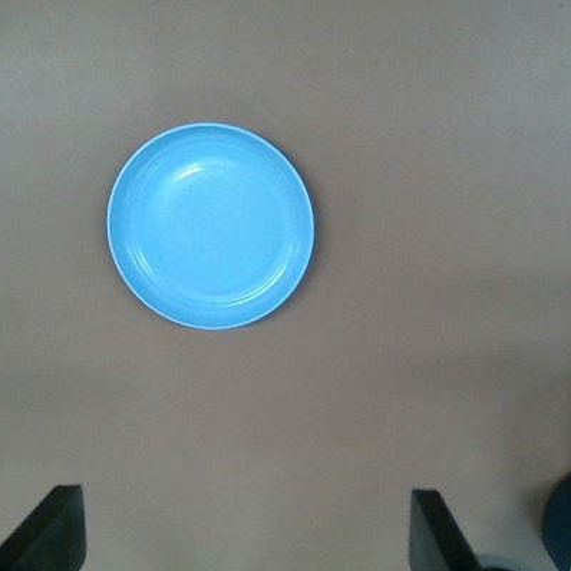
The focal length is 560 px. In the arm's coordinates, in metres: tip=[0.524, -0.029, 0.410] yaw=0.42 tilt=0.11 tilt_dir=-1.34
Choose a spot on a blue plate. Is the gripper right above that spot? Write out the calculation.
Blue plate: pixel (210, 218)
Spot straight below the gripper: (282, 269)
Gap right in the image ≈ -0.070 m
Gap up in the image ≈ 0.051 m
Image right, in the arm's axes = (cos(yaw), sin(yaw)) = (cos(0.42), sin(0.42)) = (0.913, 0.408)
Image up, in the arm's axes = (-sin(yaw), cos(yaw)) = (-0.408, 0.913)
Move = gap right × image right + gap up × image up = -0.070 × (0.913, 0.408) + 0.051 × (-0.408, 0.913) = (-0.085, 0.018) m
Target = tip + move = (0.524, -0.029) + (-0.085, 0.018) = (0.439, -0.011) m
Length of the move = √((-0.085)² + 0.018²) = 0.087 m
Lined up (within 0.02 m)? 0.087 ≥ 0.02, so no
